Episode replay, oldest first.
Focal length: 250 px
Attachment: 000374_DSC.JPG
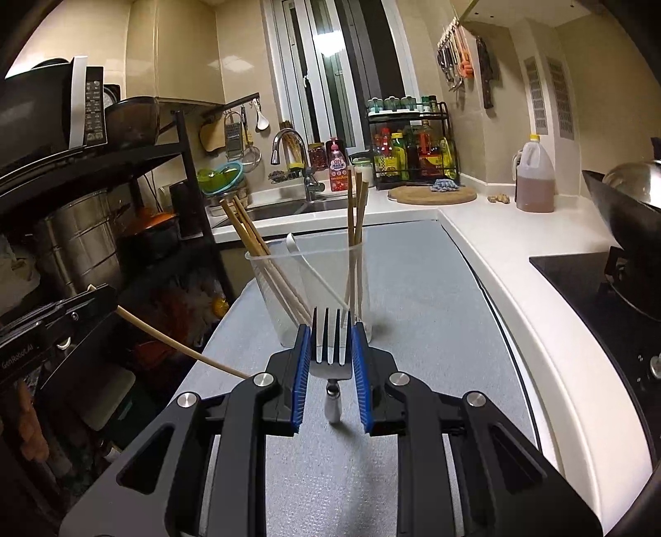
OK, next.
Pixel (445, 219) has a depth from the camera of 25 inches.
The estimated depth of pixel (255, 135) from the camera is 49 inches.
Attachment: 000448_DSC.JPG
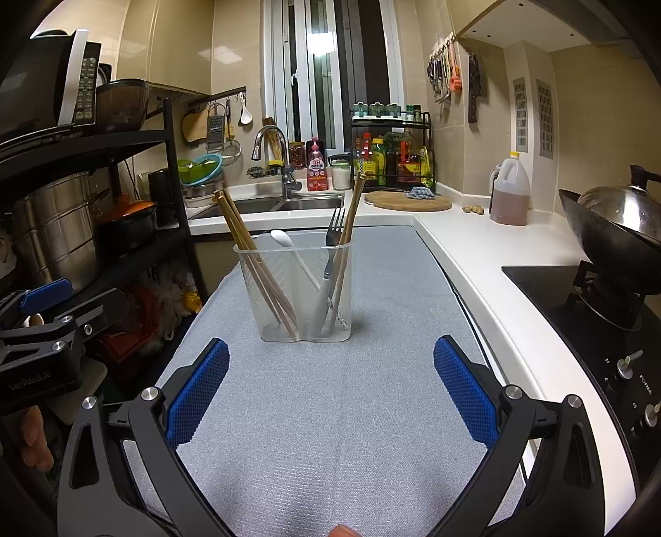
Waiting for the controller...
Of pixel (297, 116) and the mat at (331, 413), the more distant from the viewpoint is pixel (297, 116).
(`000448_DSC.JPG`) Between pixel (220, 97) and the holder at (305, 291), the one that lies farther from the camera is pixel (220, 97).
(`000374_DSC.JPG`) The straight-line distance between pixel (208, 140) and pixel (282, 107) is 19 inches.
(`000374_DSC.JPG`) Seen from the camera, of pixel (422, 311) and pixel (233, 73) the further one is pixel (233, 73).
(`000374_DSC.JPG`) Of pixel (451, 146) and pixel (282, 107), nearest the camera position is pixel (451, 146).
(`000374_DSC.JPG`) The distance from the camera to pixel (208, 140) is 49 inches.
